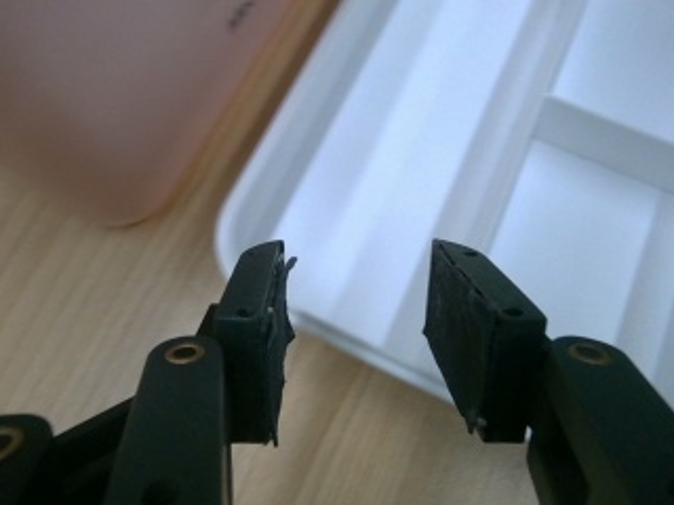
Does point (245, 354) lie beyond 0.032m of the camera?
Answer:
yep
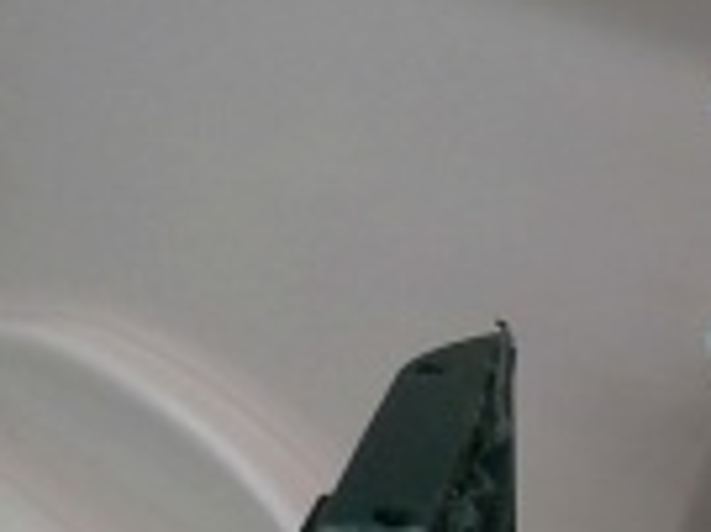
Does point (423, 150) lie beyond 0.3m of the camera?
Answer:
nope
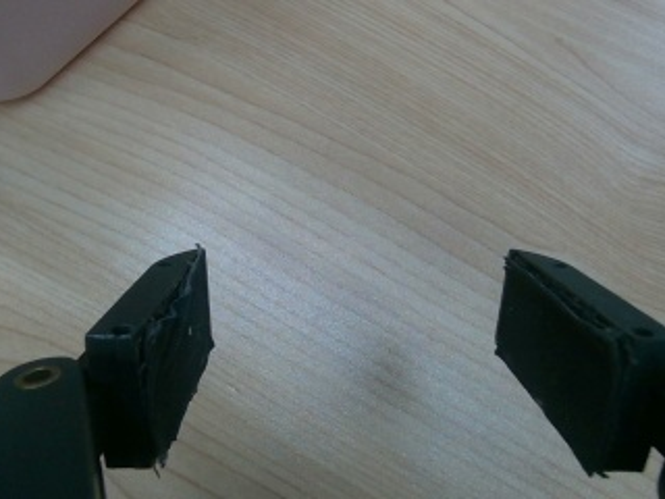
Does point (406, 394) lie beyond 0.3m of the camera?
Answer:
nope
